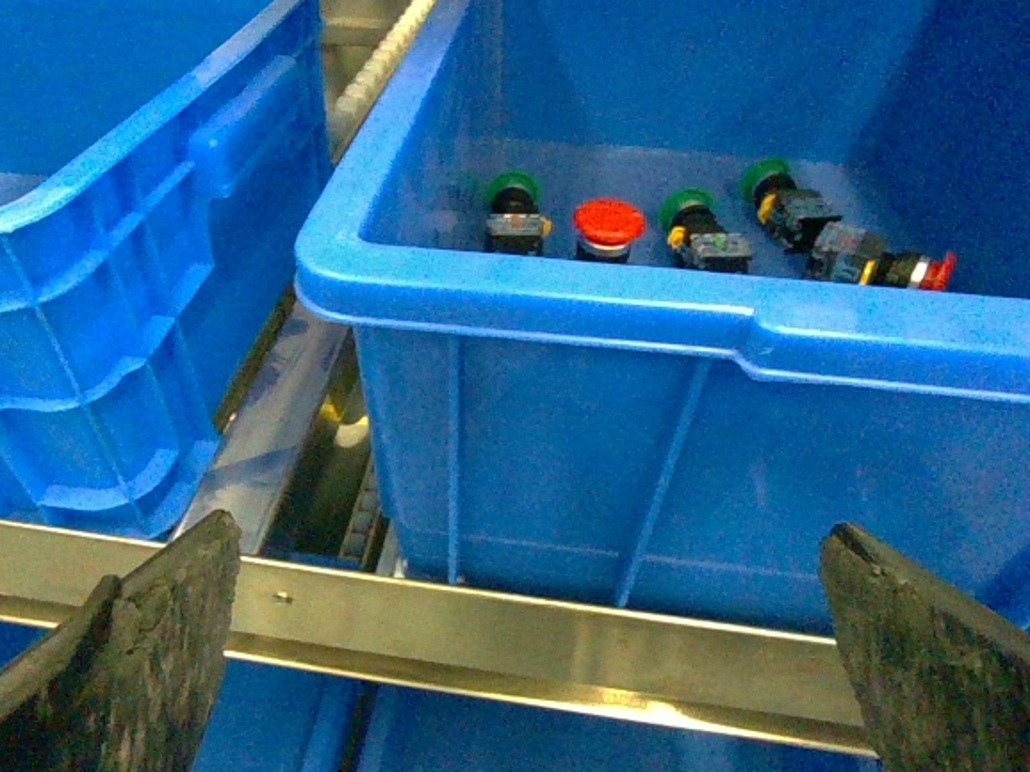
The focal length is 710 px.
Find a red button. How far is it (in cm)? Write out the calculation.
Location: (608, 221)
Endpoints: (574, 221), (645, 221)
Span in pixels = 645 - 574 = 71 px
Actual span ≈ 4.0 cm
Distance = focal length × actual span / span in pixels = 710 × 4.0 / 71 = 40.0 cm
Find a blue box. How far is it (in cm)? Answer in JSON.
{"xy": [640, 435], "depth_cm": 21.3}
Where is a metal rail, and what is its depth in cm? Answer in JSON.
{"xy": [686, 674], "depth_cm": 27.0}
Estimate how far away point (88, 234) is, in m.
0.241
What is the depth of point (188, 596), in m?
0.085
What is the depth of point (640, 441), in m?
0.214
